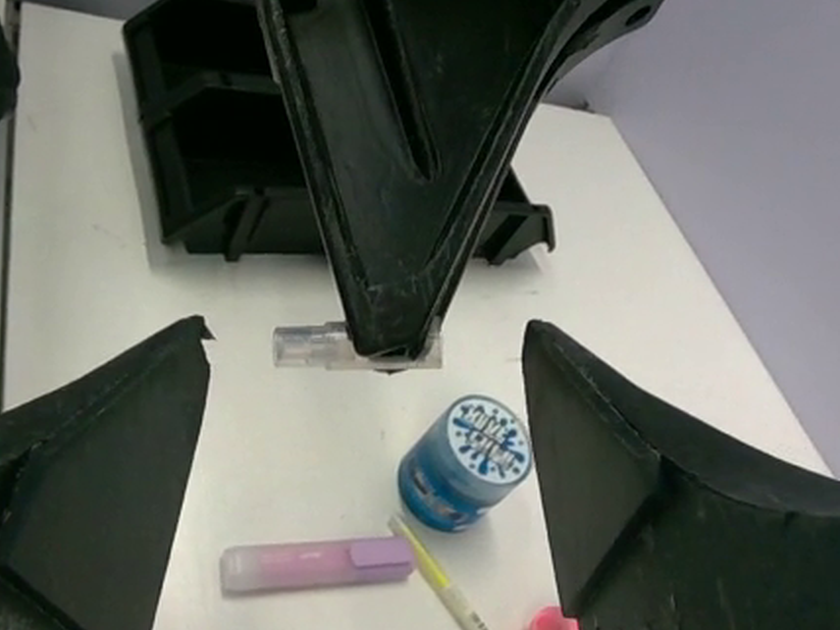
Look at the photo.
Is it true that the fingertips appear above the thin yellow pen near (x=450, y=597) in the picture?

Yes.

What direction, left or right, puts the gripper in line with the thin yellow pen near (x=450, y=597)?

Looks like right.

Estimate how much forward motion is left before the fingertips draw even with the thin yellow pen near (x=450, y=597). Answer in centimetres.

Something like 5.5 centimetres.

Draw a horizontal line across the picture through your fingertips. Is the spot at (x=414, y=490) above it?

No.

